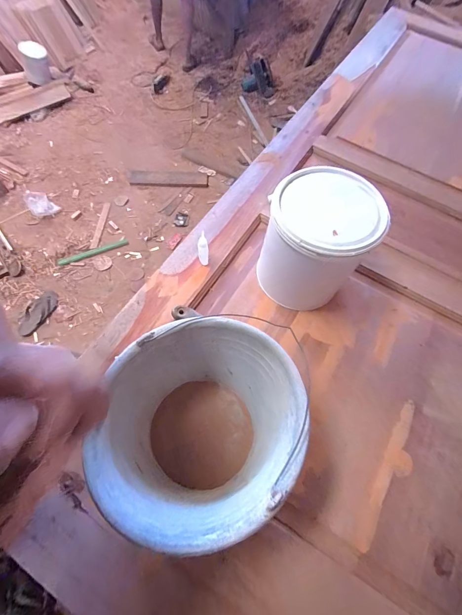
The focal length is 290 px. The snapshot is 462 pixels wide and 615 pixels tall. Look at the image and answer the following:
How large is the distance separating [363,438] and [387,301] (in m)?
0.28

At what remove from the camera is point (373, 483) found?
1.475 ft

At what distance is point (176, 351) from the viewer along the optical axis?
0.41 m

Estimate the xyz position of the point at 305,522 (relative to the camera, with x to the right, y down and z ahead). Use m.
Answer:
(0.111, 0.319, 0.425)

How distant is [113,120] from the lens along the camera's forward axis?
2.24 metres

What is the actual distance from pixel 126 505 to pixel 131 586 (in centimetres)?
18.9

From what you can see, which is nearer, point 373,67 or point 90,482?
point 90,482

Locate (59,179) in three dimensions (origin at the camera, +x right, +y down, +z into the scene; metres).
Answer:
(-1.213, -0.906, 2.024)

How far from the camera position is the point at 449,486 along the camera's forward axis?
457mm

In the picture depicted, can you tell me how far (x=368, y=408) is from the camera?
0.50 meters

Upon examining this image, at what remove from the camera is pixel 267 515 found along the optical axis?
281 millimetres

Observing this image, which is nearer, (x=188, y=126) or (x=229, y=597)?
(x=229, y=597)

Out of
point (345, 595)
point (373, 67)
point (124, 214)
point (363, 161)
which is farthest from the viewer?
point (124, 214)

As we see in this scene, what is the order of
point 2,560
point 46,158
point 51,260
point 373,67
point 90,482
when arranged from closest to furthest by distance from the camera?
point 90,482 → point 2,560 → point 373,67 → point 51,260 → point 46,158

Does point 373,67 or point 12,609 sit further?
point 373,67

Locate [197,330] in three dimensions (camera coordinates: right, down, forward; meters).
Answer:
(-0.046, 0.032, 0.393)

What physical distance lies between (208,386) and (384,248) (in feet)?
1.58

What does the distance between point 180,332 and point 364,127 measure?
0.88 meters

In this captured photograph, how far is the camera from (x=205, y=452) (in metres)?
0.44

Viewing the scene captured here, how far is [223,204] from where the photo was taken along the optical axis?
0.67 m

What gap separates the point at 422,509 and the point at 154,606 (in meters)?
0.41

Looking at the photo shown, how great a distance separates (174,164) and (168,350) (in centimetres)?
204.4

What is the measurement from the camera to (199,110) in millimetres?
2348
